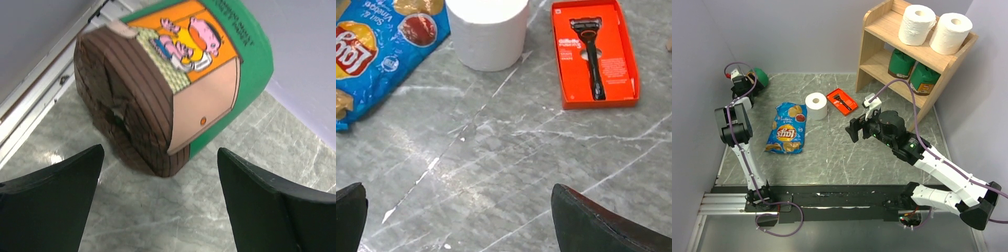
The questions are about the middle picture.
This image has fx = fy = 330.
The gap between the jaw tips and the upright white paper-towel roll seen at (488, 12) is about 305 mm.
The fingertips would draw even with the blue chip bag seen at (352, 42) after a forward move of 344 mm.
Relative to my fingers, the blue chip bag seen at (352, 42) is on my left.
